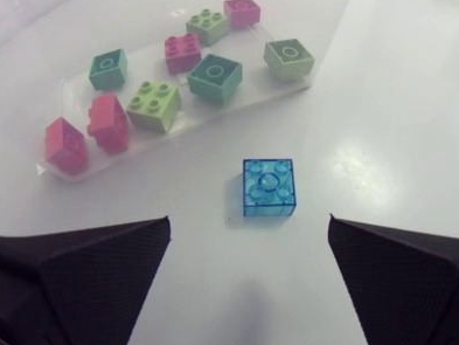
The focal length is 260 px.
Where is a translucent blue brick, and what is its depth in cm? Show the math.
Location: (269, 187)
Endpoints: (242, 188), (293, 188)
Span in pixels = 293 − 242 = 51 px
True span ≈ 3.0 cm
Depth = focal length × true span / span in pixels = 260 × 3.0 / 51 = 15.3 cm
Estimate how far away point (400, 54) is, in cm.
25.4
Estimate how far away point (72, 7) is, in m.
0.07
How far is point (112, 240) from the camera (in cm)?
6.6
